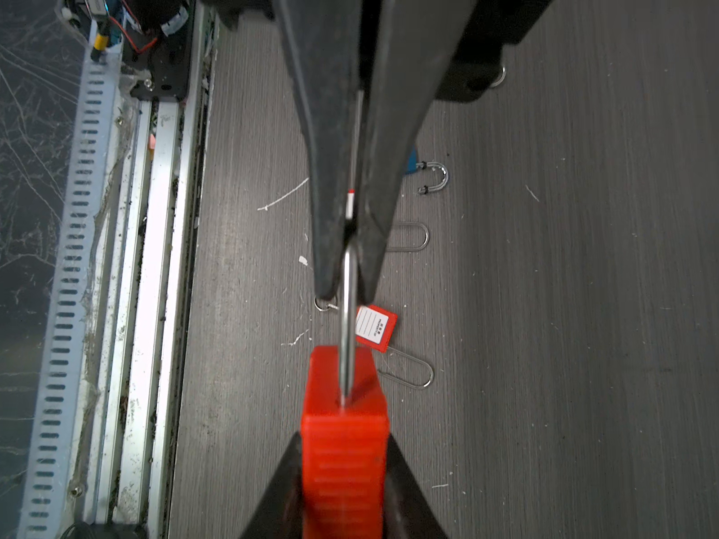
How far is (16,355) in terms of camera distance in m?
0.284

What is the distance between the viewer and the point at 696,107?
39.0cm

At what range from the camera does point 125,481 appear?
282 mm

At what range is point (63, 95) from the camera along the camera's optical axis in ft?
1.051

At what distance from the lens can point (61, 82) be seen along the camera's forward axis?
12.67 inches

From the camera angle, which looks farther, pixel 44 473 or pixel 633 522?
pixel 633 522

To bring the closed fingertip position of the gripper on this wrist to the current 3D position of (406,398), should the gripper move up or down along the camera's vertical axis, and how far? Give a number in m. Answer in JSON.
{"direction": "down", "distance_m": 0.075}

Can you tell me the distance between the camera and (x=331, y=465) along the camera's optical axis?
0.227ft

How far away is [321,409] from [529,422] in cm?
33.9

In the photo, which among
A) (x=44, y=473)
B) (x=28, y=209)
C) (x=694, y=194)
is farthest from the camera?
(x=694, y=194)

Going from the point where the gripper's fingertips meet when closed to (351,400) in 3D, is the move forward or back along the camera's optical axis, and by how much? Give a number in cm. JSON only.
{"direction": "back", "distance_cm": 2.2}

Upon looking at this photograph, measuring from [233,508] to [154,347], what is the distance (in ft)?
0.558

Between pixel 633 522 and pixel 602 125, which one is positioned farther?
pixel 602 125

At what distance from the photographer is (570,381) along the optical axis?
334 millimetres

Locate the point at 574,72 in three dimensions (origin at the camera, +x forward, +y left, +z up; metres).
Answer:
(0.382, -0.260, 0.224)

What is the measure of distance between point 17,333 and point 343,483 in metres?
0.405

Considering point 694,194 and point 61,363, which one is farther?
point 694,194

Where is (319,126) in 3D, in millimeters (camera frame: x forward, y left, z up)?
(61, 8, 27)

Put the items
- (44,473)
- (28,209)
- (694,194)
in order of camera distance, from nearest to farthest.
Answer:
(44,473) → (28,209) → (694,194)

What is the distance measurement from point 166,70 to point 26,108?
157mm

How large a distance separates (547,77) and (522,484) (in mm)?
433

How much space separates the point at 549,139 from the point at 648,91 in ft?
0.463

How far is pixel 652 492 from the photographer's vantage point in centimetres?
32.7

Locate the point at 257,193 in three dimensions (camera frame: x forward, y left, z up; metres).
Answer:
(0.332, 0.114, 0.079)

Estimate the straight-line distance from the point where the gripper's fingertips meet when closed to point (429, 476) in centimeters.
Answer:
27.1

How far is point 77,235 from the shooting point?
305 mm

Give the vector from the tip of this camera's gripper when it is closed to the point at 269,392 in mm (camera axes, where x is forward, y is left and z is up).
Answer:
(212, 88, -67)
